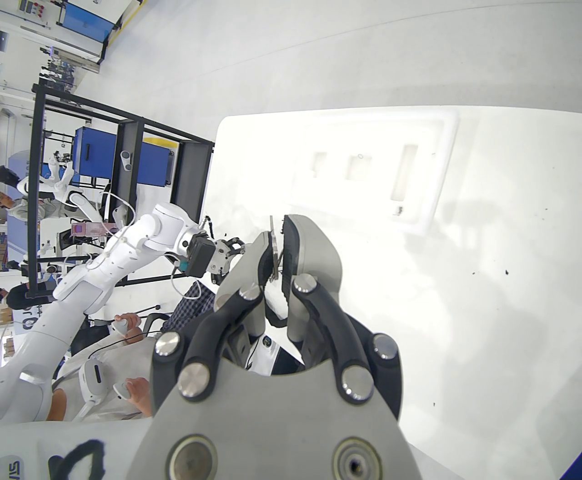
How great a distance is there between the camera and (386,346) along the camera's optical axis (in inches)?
2.71

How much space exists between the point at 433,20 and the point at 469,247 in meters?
1.09

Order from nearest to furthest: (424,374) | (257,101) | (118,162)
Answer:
1. (424,374)
2. (118,162)
3. (257,101)

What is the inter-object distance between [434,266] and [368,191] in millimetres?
174

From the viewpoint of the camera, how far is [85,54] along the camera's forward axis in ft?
12.96

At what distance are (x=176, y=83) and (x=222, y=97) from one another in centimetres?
96.3

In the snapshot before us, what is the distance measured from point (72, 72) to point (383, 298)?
6.67 m

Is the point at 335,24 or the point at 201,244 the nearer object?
the point at 201,244

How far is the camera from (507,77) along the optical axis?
27.06 inches

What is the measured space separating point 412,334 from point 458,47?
3.593 ft

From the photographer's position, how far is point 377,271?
423 mm

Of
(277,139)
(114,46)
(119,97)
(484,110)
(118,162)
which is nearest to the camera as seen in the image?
(484,110)

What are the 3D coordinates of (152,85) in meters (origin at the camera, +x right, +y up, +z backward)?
(-1.675, 1.818, -2.607)

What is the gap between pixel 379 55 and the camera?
3.186ft

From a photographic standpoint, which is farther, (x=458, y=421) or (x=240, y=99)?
(x=240, y=99)

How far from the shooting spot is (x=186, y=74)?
210.4 centimetres

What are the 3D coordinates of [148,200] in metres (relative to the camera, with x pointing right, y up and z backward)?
(-1.600, 0.346, -2.473)

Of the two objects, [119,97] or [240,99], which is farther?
[119,97]

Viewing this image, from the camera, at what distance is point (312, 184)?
0.48 metres

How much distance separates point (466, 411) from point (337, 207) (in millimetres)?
416

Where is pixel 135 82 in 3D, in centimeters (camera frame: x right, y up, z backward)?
(-217.2, 214.0, -297.4)

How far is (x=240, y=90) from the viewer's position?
5.188 ft

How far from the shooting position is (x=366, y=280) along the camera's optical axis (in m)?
0.44
